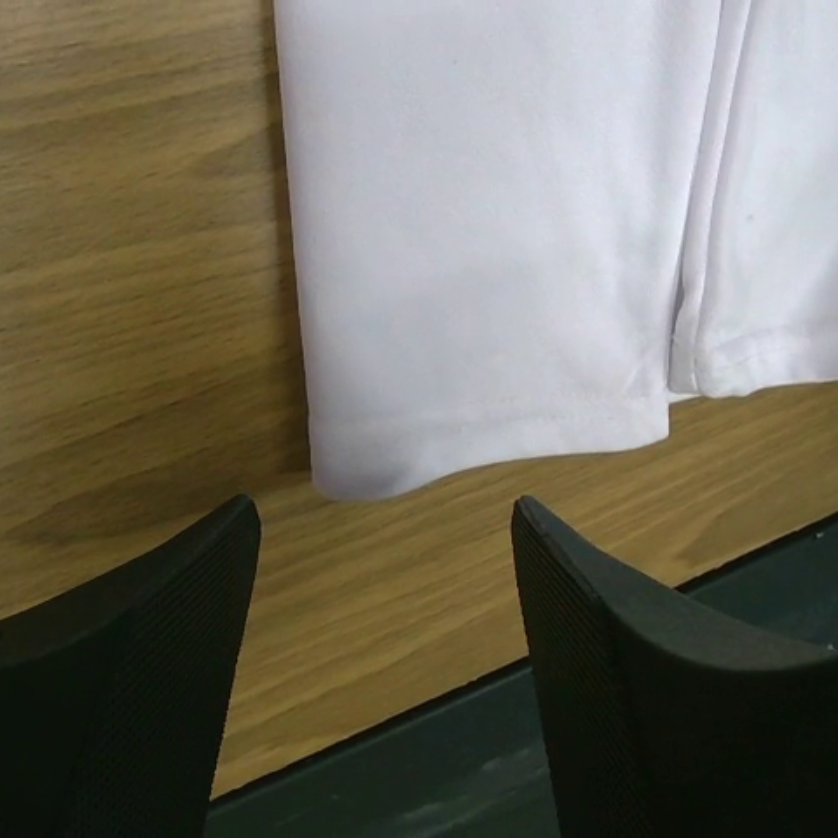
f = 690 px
Measured along the approach axis, the fingertips are short of the white cloth @ (528, 182) by 7.2 cm.
To center on the white cloth @ (528, 182), the arm must translate right.
